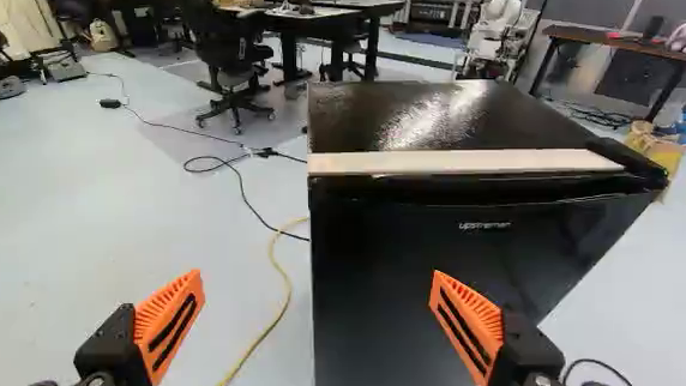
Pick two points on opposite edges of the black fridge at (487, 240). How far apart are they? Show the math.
Actual size ~ 44.8 cm
Opposite edges: (311, 244), (619, 238)
Apparent size = sqrt((619 - 311)**2 + (244 - 238)**2) = 308 px
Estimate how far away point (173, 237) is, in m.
1.387
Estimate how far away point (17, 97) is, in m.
3.120
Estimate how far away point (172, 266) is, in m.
1.248
